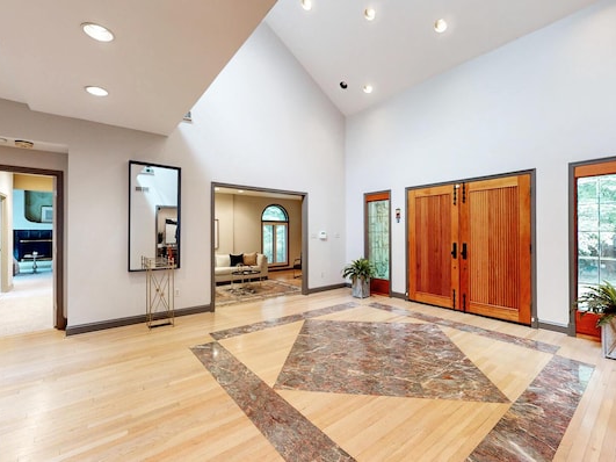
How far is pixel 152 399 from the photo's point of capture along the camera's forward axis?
230 cm

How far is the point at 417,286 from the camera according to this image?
5711 mm

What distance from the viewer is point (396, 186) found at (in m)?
6.06

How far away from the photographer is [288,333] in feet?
12.9

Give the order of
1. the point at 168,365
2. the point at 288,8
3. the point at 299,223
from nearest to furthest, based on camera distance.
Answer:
the point at 168,365 < the point at 288,8 < the point at 299,223

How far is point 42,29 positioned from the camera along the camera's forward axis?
1901 mm

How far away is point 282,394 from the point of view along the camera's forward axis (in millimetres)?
2452

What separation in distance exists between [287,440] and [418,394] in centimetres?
122

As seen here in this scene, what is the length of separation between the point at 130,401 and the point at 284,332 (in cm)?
202

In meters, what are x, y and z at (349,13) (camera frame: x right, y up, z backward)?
(0.69, 3.67, -4.99)

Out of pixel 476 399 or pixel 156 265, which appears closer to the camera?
pixel 476 399

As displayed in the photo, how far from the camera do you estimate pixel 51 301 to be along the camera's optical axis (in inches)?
215

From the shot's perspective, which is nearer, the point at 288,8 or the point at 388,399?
the point at 388,399

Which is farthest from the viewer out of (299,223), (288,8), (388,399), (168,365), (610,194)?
(299,223)

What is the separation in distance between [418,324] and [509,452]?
8.36 feet

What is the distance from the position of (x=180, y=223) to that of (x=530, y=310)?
5322 millimetres

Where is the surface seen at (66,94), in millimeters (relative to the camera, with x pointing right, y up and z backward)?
(-2516, 1417, -2917)

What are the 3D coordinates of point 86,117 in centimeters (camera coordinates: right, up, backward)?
(-283, 144, -358)

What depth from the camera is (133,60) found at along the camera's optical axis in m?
2.33

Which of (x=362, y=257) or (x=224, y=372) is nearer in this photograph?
(x=224, y=372)

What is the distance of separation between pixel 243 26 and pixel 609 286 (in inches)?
177

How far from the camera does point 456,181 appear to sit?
5145 millimetres

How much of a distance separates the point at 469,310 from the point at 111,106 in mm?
5890
